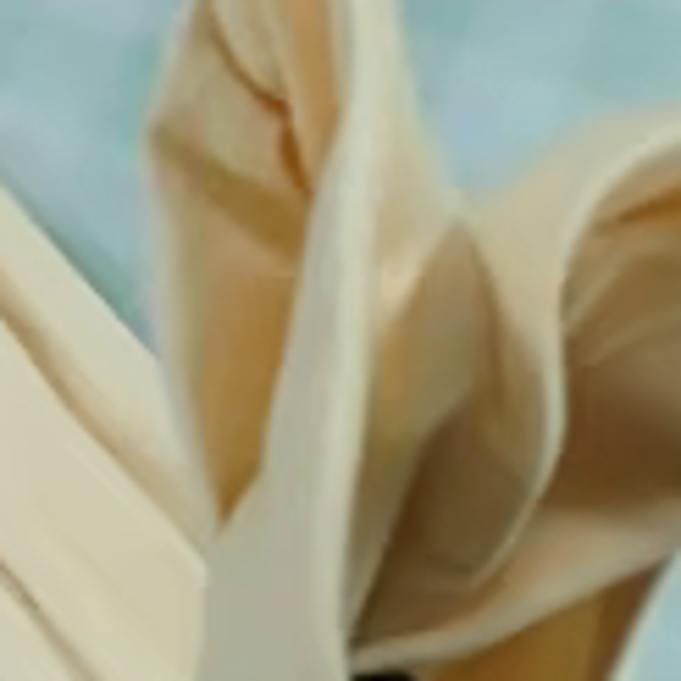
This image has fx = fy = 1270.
Query: Is the spot at pixel <667, 617> less than 7 inches out from the lens? Write 1 for yes and 0 for no.
Result: 0
Query: What's the camera's distance to the spot at pixel <2, 152> in inches? Round it. Answer in a sentence.
Result: It's 19 inches away.
Query: Find the distance between the spot at pixel <589, 2> and the camera. (in inches) Round it. Answer in a sentence.
Result: It's 19 inches away.
Query: Check whether the distance from the camera to the spot at pixel <8, 24> is below 10 inches. Write 1 for yes and 0 for no.
Result: 0
